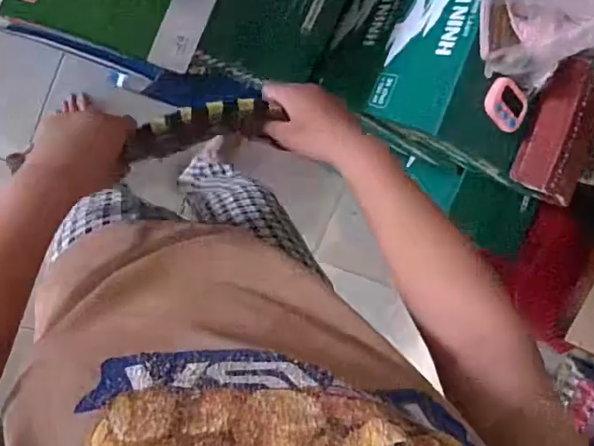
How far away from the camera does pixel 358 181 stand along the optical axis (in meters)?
0.488

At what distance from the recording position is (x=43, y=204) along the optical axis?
0.360 meters

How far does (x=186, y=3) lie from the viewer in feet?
1.958

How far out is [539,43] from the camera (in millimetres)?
612

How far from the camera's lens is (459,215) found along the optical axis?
3.141 feet

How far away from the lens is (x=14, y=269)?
1.086ft

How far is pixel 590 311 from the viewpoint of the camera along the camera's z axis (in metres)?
0.912

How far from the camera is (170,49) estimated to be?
607 mm

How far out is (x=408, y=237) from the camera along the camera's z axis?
1.440 feet
